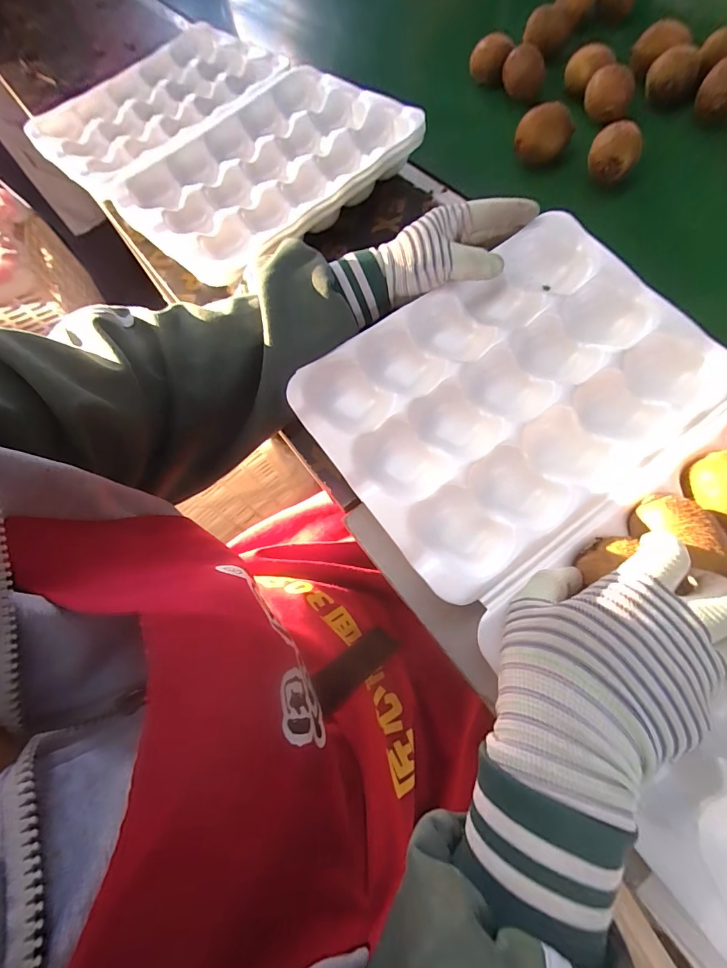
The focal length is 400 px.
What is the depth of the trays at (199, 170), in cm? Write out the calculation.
Opposite edges: (24, 131), (423, 113)
Real size ≈ 43.8 cm
Size in the image = sqrt((423 - 24)^2 + (131 - 113)^2) = 399 px
Distance = focal length * real size / size in the image = 400 * 43.8 / 399 = 43.9 cm
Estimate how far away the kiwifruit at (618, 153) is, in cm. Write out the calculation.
Opposite edges: (614, 121), (614, 185)
Real size ≈ 6.8 cm
Size in the image = 185 - 121 = 64 px
Distance = focal length * real size / size in the image = 400 * 6.8 / 64 = 42.5 cm
